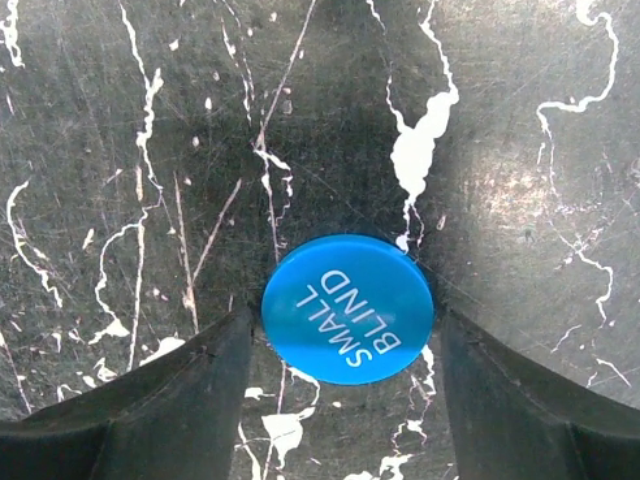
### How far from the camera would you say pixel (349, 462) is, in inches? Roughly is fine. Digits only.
7

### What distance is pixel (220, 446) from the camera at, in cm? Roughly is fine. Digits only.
11

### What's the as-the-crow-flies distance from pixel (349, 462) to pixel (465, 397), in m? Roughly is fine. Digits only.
0.09

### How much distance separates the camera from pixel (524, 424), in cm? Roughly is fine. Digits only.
7

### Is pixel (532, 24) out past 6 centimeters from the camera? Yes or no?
yes

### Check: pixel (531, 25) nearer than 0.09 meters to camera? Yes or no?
no

